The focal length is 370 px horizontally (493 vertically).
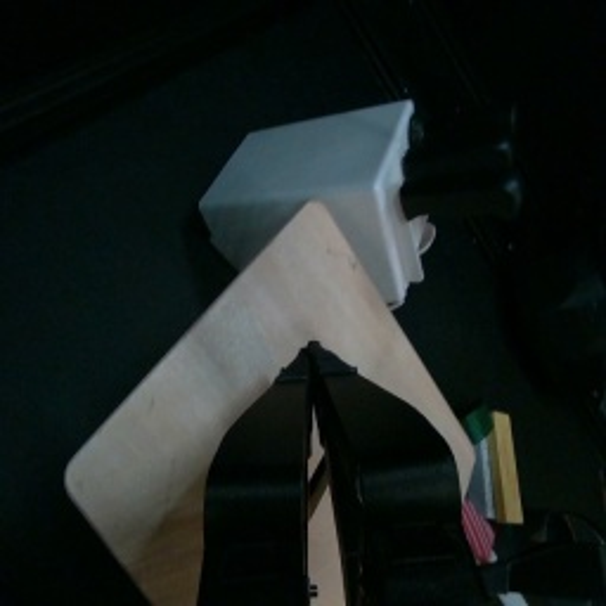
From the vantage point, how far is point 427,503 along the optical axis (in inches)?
2.80

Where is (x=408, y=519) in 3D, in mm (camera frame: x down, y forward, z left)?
(31, 71, -20)

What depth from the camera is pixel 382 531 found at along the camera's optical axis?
0.232 feet

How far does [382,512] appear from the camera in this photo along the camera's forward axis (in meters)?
0.071

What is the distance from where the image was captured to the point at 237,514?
6.9cm

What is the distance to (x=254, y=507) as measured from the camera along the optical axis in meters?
0.070

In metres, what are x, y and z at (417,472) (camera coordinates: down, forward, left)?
(0.024, 0.072, -0.022)

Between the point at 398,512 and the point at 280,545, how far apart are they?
0.076 feet

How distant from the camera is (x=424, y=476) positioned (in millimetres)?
72

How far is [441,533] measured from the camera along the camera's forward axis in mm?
71

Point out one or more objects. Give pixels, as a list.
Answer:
- tan board [261, 379]

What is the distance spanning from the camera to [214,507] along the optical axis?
7.0 cm
